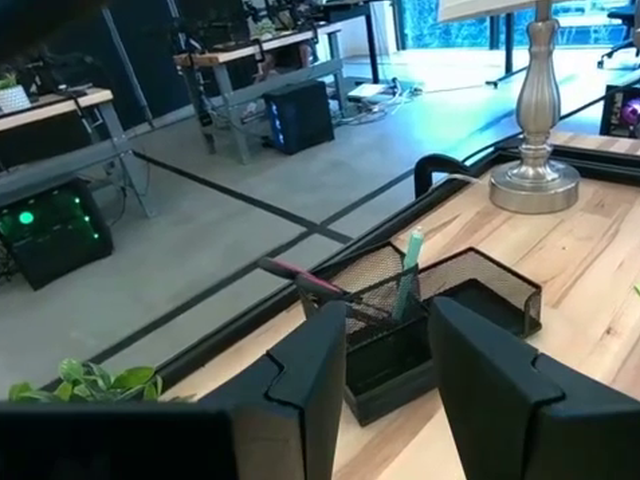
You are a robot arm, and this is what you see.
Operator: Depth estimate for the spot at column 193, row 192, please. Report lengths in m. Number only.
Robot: 3.31
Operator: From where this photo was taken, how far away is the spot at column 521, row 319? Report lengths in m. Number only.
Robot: 0.42
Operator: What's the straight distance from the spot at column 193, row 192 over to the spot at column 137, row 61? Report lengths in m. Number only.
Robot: 2.15
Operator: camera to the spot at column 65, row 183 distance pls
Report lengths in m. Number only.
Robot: 2.53
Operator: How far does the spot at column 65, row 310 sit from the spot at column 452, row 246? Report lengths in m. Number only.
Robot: 2.22
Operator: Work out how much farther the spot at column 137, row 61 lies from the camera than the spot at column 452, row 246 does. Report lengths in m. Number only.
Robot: 3.99
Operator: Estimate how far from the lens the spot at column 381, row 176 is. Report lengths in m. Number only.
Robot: 2.93
